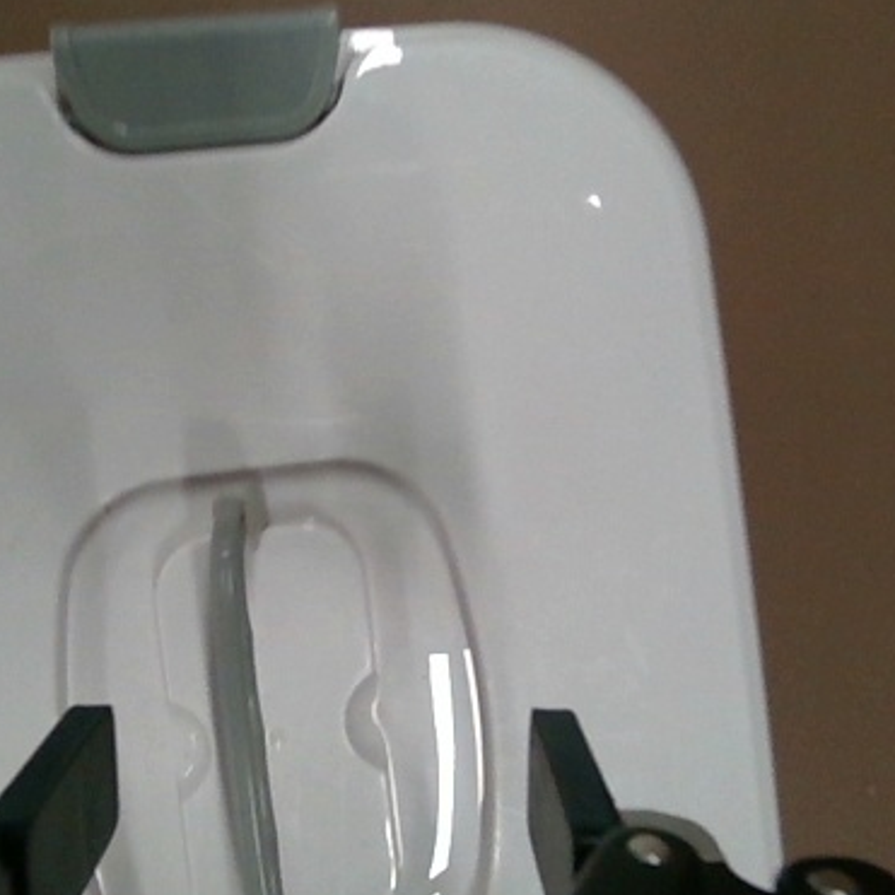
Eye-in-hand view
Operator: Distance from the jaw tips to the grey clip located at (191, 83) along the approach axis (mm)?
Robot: 59
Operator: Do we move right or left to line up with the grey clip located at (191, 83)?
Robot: left
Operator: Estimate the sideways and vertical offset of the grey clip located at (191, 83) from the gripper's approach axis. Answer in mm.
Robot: left: 32; up: 135
